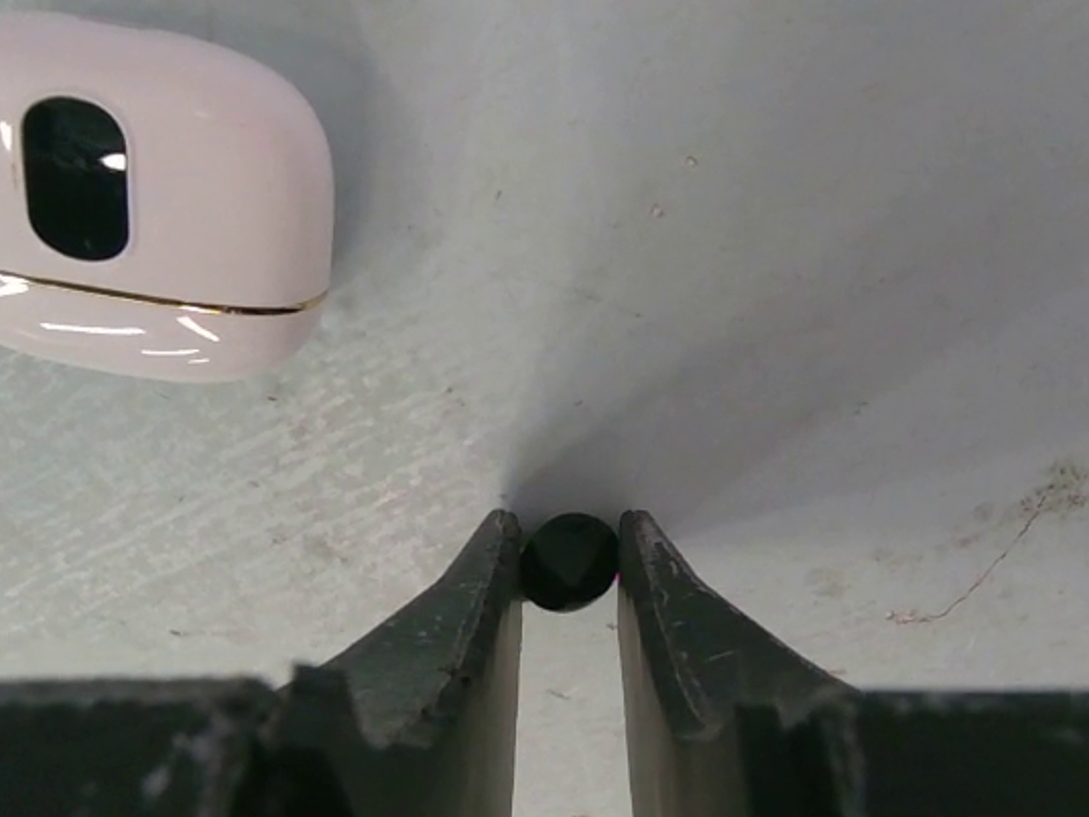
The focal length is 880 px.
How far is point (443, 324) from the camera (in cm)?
13.4
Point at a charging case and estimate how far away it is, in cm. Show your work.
Position in the image: (112, 157)
Edge pixels: (81, 365), (138, 28)
Size in the image = sqrt((138 - 81)^2 + (365 - 28)^2) = 342 px
Real size: about 4.3 cm
Depth = focal length * real size / size in the image = 880 * 4.3 / 342 = 11.1 cm
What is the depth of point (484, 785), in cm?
10.8
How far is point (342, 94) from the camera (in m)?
0.12
